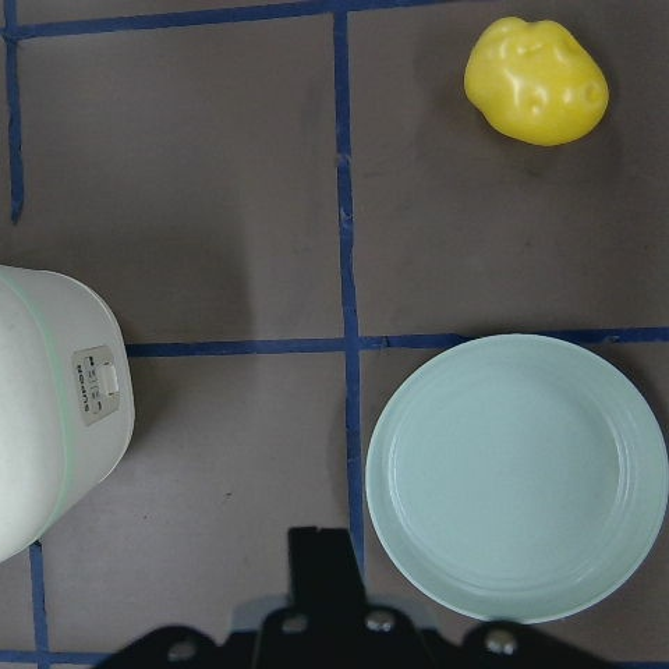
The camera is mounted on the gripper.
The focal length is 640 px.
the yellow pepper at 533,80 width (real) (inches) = 3.6
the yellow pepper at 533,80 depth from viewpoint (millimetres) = 404
